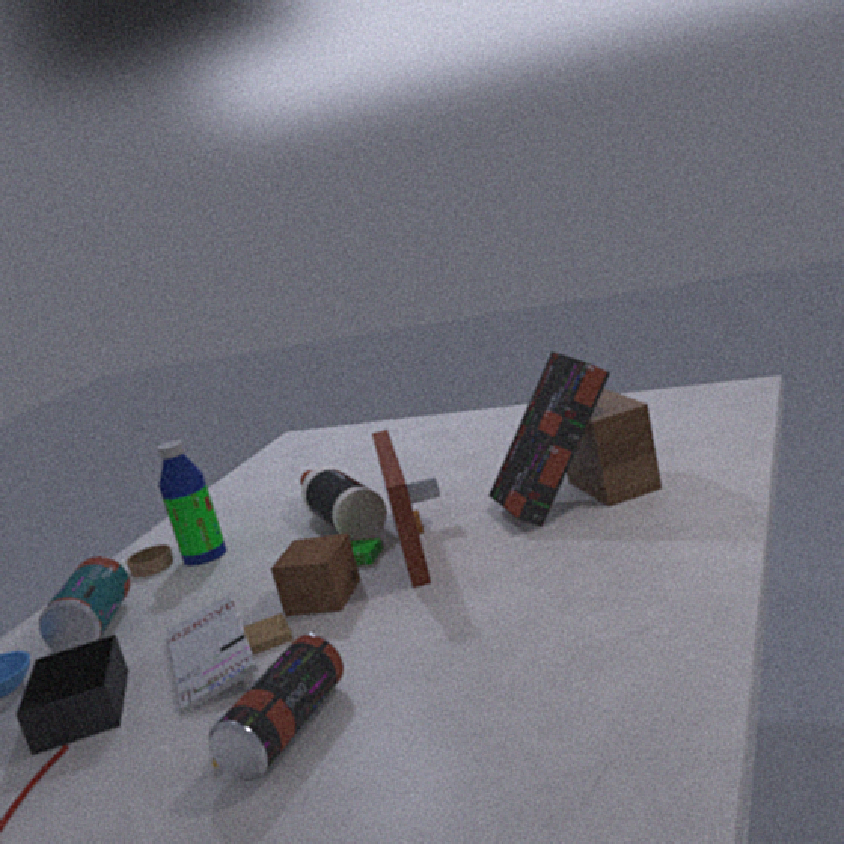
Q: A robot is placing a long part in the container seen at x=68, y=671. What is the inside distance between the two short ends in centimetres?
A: ~10.5 centimetres.
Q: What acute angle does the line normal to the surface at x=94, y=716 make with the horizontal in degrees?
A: ~0 deg.
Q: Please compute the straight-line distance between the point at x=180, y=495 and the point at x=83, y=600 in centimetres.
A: ~19.6 centimetres.
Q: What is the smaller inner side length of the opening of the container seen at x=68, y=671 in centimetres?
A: ~7.6 centimetres.
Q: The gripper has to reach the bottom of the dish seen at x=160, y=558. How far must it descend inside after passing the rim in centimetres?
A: ~1.6 centimetres.
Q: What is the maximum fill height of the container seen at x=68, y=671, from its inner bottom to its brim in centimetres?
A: ~4.1 centimetres.
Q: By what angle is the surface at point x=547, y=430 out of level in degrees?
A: ~53 deg.
